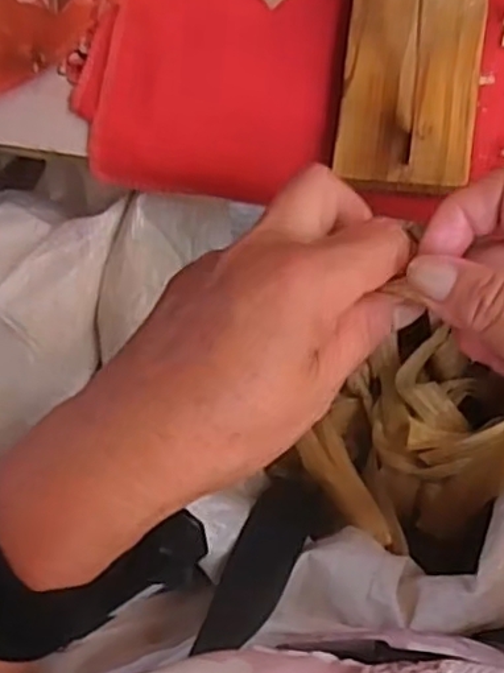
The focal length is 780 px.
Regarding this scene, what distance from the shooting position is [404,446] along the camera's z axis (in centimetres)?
45.3

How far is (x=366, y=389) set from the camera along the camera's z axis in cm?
50.5

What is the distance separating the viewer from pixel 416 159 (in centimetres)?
34.2

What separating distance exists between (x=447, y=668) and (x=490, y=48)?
269 mm

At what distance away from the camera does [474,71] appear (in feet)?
1.126

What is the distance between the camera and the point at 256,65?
382 mm

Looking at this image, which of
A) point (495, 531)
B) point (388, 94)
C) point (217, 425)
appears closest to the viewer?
point (217, 425)

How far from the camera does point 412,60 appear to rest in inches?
13.74

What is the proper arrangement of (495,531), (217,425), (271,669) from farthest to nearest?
(495,531), (271,669), (217,425)

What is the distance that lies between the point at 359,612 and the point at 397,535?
0.252 ft

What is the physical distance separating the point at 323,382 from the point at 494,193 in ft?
0.276

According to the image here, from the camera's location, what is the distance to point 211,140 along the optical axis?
0.380 metres

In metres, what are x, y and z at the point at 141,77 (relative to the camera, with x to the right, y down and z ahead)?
(-0.051, -0.121, 0.388)

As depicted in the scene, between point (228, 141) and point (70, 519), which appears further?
point (228, 141)

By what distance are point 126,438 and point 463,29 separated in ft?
0.770

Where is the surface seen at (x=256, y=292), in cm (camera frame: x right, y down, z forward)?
(0.2, -1.4, 25.0)

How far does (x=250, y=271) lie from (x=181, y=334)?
1.19 inches

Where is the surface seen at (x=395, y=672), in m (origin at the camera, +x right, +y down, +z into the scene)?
(0.052, 0.123, 0.270)

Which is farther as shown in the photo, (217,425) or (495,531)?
(495,531)

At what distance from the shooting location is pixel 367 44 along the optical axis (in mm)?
356

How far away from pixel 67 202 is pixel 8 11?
14.3 cm

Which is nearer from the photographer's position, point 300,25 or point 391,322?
point 391,322

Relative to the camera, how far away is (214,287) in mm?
259
